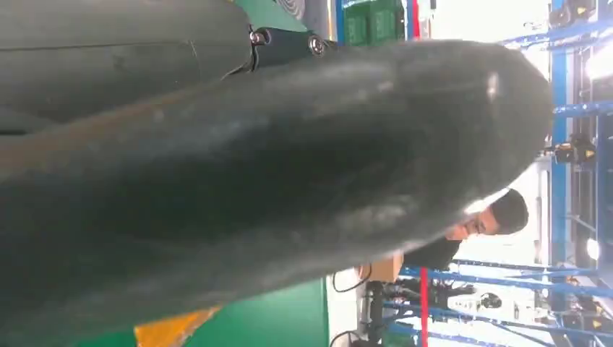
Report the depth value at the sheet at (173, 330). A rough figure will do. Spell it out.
twelve inches

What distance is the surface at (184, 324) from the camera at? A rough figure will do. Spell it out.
twelve inches

